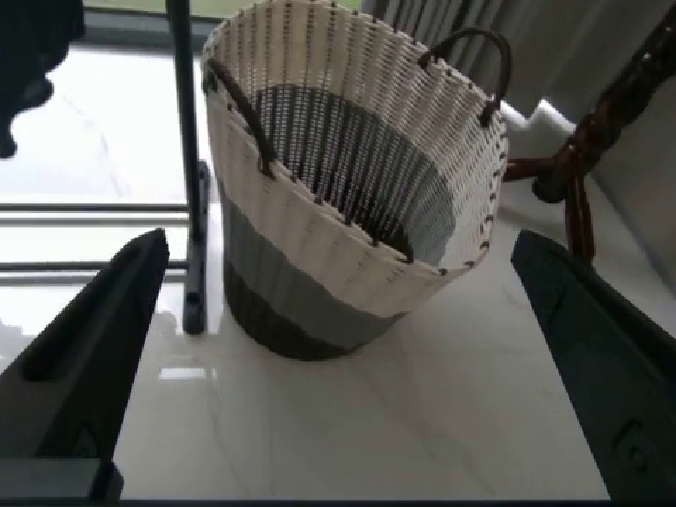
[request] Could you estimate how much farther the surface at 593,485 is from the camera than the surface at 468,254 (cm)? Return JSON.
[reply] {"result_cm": 30.2}
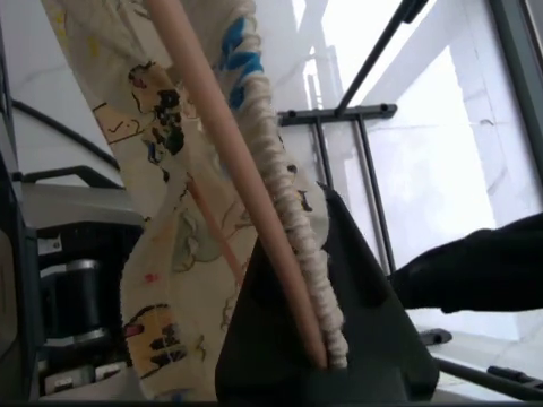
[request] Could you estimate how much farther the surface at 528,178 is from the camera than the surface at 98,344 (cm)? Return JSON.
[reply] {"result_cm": 50.1}
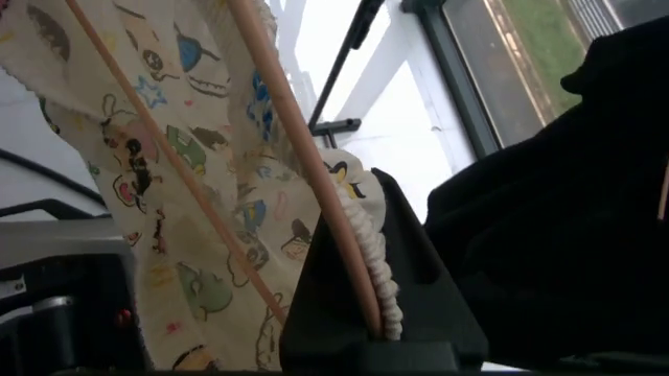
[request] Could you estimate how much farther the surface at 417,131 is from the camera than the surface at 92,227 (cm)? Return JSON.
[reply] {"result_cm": 66.4}
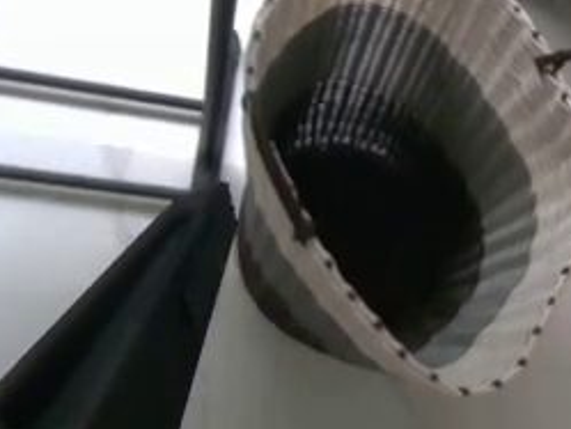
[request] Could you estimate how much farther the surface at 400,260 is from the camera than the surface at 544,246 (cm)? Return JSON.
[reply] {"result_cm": 25.9}
